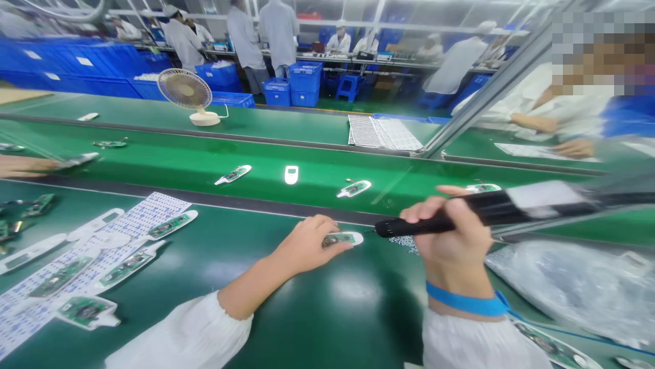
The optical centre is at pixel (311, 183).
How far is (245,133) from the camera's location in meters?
0.730

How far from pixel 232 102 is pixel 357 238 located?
2292 mm

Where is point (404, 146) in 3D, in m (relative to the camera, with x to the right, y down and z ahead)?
(0.356, -0.186, 0.606)

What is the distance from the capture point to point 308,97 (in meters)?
2.767

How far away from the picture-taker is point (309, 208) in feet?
1.289

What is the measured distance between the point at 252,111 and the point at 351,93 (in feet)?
7.280

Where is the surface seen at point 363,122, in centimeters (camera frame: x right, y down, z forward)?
(24.3, -36.9, 73.0)

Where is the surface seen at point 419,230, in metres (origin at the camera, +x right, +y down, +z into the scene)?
(0.148, 0.087, 0.216)

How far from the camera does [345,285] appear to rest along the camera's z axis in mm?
567

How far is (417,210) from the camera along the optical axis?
0.207 m

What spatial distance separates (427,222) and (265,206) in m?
0.316

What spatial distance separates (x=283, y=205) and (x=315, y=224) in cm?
12.9

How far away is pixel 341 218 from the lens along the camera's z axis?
405 millimetres

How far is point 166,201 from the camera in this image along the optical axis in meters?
0.389

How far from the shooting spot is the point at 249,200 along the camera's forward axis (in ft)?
1.307

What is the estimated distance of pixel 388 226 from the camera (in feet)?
0.797
